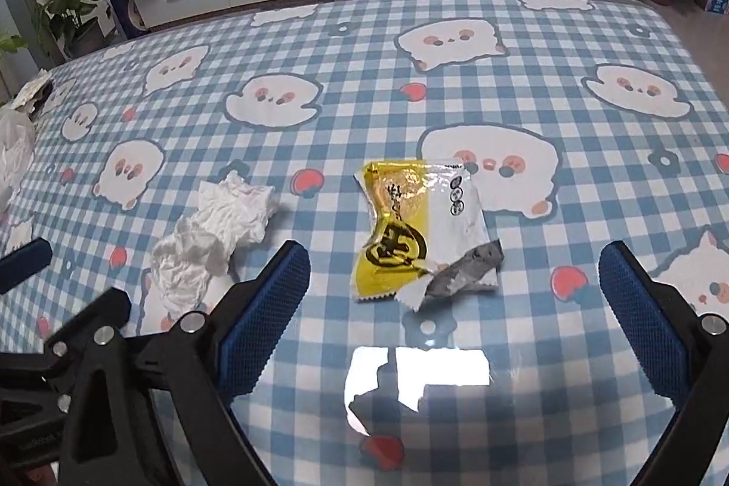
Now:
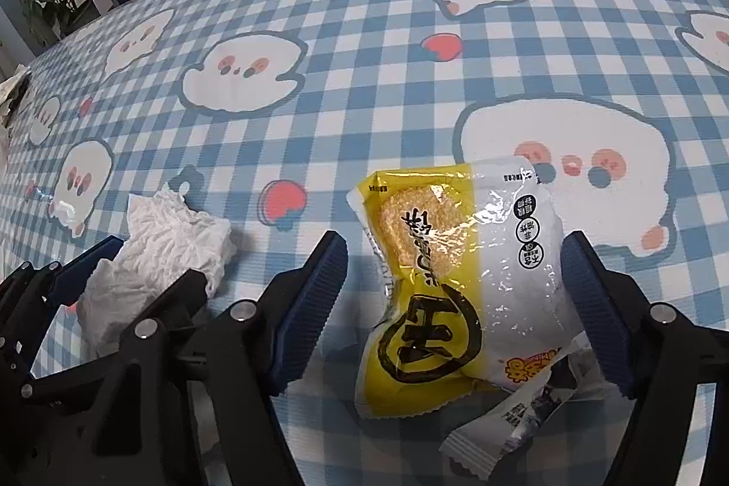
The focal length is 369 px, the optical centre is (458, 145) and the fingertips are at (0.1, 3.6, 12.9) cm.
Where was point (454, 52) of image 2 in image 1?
[421, 95]
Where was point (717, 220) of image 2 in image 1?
[590, 200]
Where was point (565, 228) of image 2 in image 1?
[480, 197]
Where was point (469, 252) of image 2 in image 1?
[422, 206]
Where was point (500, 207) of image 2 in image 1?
[441, 182]
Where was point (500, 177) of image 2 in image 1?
[443, 166]
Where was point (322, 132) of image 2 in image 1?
[334, 141]
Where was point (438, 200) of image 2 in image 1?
[406, 179]
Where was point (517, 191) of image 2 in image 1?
[452, 174]
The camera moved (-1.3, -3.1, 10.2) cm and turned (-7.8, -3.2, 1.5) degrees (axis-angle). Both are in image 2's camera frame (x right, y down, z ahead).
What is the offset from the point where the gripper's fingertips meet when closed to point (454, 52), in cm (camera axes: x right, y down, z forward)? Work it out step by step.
In image 1: (421, 95)
Lens distortion: small
Without the rotation = (421, 95) rotated by (7.8, 3.2, -1.5) degrees = (439, 44)
Shift in x = 439 - 454 = -15 px
Pixels from centre = 439 - 458 = -19 px
Depth = (focal length · move right - pixels from centre · move ahead) / shift = (369 · (-1.3) - (-19) · 10.2) / (-15) = (-479.7 - (-193.8)) / (-15) = -285.9 / (-15) = 19.1 cm
Right of the camera = (x - centre x) · depth / focal length = (454 - 458) · 19.1 / 369 = -0.2 cm
Down from the camera = (y - centre y) · depth / focal length = (52 - 145) · 19.1 / 369 = -4.8 cm
From the fingertips = (right, down, depth) - fingertips = (-0.2, -4.8, 19.1) - (0.1, 3.6, 12.9) = (-0.3, -8.4, 6.2) cm
Between the fingers? no
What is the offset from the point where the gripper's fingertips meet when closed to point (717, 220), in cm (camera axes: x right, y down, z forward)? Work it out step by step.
In image 1: (590, 200)
Lens distortion: too large to triangulate
Depth by eye ≈ 13.5 cm
Right of the camera ≈ 11.8 cm
Down from the camera ≈ 3.4 cm
From the fingertips = (right, down, depth) - fingertips = (11.8, 3.4, 13.5) - (0.1, 3.6, 12.9) = (11.7, -0.2, 0.6) cm
Between the fingers? no
